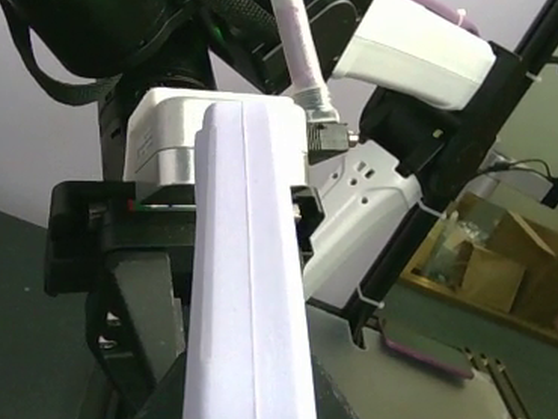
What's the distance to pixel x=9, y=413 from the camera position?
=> Pixel x=9, y=413 is at a depth of 19.7 inches.
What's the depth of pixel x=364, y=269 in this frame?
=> Pixel x=364, y=269 sits 33.7 inches from the camera.
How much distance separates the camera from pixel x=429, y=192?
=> In camera coordinates, pixel x=429, y=192 has a depth of 18.7 inches.
